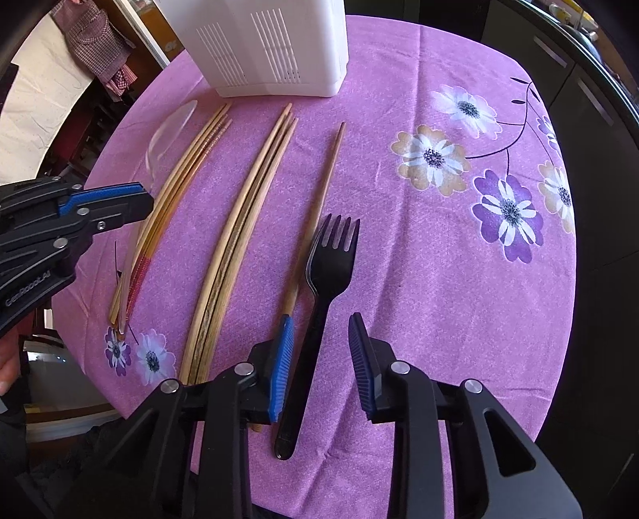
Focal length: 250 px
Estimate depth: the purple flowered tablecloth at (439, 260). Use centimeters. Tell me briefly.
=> Estimated at 14.0 cm.
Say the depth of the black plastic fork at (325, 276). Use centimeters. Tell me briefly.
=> Maybe 13.9 cm.
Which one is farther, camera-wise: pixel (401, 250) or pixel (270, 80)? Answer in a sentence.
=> Pixel (270, 80), it's more distant.
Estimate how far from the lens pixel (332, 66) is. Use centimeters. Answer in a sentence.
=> I'd say 14.7 cm.
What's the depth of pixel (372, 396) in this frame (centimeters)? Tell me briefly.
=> 7.2 cm, roughly.
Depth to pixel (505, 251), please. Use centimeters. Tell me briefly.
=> Around 13.4 cm.
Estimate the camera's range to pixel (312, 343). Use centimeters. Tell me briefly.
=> Close to 13.7 cm.
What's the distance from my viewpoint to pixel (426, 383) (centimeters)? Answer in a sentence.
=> That's 7.0 cm.
